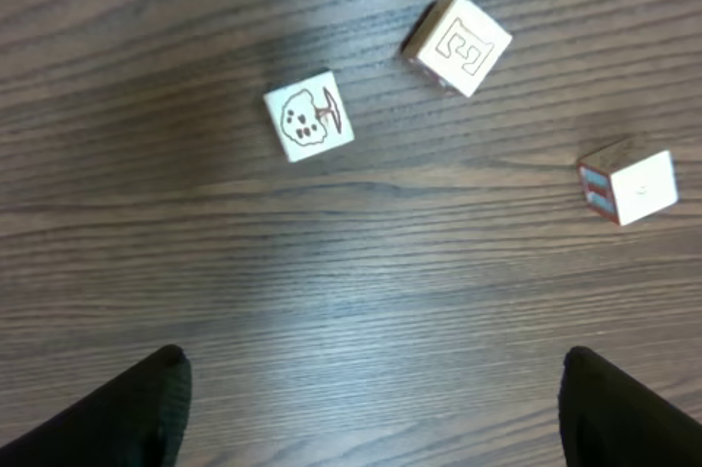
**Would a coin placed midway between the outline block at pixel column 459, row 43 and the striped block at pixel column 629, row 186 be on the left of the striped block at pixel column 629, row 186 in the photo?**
yes

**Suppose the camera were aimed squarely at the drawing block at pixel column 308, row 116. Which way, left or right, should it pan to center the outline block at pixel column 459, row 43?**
right

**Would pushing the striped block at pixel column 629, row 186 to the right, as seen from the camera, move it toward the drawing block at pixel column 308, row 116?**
no

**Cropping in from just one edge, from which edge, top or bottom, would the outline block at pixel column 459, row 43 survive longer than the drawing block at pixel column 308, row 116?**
bottom

